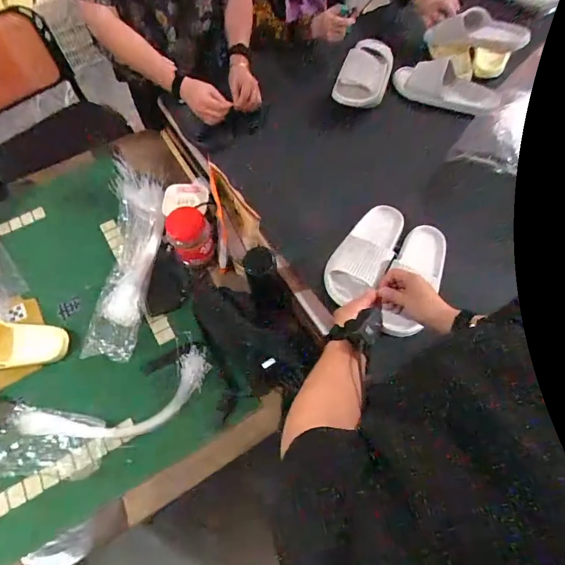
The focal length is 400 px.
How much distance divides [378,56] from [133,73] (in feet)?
2.143

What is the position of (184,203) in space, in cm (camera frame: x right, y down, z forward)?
(-24.9, -20.1, 102.5)

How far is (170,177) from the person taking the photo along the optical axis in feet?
3.834

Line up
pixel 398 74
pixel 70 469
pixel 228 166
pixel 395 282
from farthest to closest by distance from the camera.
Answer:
pixel 228 166
pixel 398 74
pixel 70 469
pixel 395 282

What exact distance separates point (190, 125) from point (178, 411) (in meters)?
0.746

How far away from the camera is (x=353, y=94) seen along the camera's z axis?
1055 mm

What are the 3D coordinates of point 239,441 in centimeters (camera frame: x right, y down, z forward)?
(-8.3, 30.9, 78.9)

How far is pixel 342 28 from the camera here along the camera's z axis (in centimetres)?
111.7

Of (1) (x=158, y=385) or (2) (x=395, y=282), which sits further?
(1) (x=158, y=385)

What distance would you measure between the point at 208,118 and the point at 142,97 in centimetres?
27.1

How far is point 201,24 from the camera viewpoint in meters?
1.133

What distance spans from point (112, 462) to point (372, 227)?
0.710 metres

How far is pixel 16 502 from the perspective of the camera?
735 mm

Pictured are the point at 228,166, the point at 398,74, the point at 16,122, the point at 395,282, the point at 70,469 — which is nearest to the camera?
the point at 395,282

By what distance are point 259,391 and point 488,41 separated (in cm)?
108.3

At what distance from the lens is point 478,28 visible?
3.543ft

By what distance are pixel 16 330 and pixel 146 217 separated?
0.375 meters

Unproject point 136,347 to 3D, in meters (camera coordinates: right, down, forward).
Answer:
(-0.317, 0.142, 0.878)

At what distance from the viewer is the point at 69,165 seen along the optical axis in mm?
1163

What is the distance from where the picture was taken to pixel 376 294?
692 millimetres

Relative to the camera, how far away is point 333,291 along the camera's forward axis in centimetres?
79.2

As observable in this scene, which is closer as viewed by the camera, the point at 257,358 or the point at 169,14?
the point at 257,358

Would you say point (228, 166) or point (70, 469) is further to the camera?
point (228, 166)
